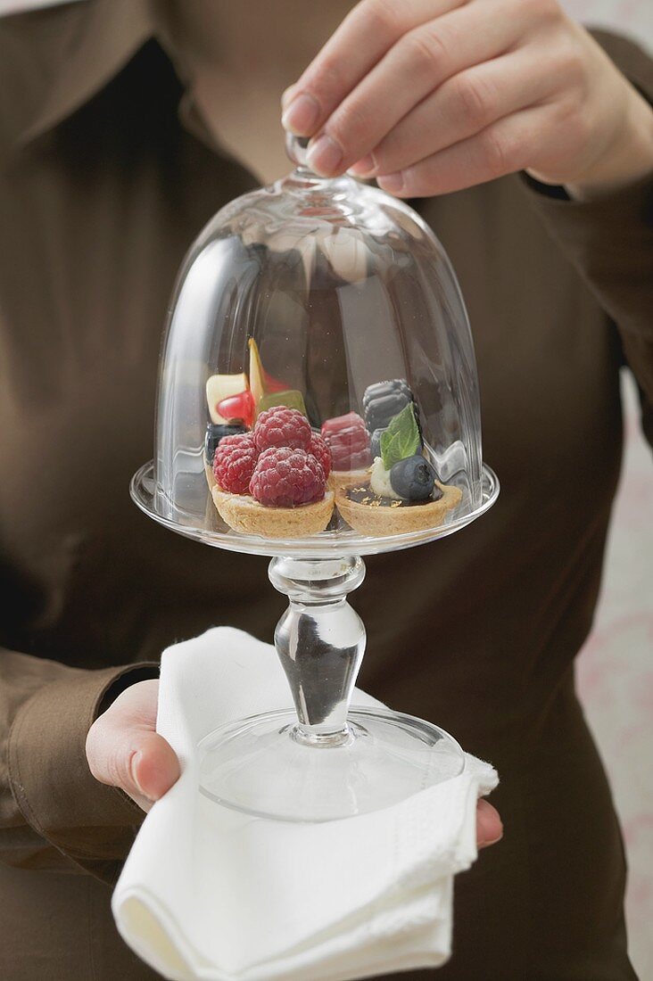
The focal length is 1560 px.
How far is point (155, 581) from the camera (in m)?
0.775
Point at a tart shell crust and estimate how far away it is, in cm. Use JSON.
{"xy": [397, 514], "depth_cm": 54.2}
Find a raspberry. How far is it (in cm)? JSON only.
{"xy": [286, 478], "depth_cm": 53.2}
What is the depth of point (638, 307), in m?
0.730
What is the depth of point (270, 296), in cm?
58.4
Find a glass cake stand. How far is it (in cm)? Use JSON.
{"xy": [332, 369], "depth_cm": 57.1}
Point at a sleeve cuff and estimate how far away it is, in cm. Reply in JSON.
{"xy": [67, 769], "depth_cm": 58.1}
